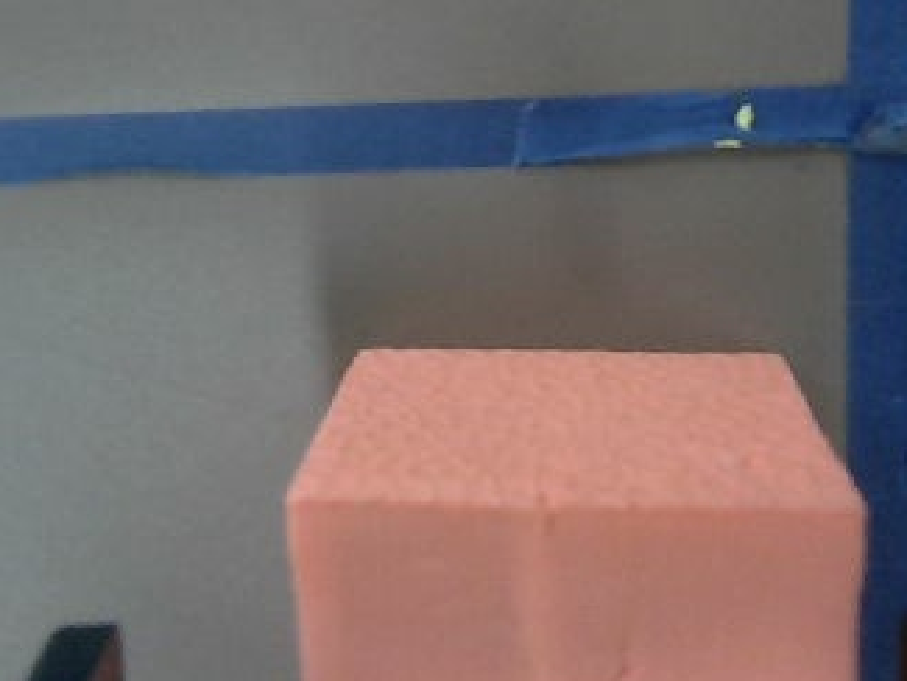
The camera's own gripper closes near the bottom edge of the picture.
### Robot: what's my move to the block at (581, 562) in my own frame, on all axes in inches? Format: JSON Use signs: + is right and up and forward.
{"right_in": 0.2, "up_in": 0.9, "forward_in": -1.0}

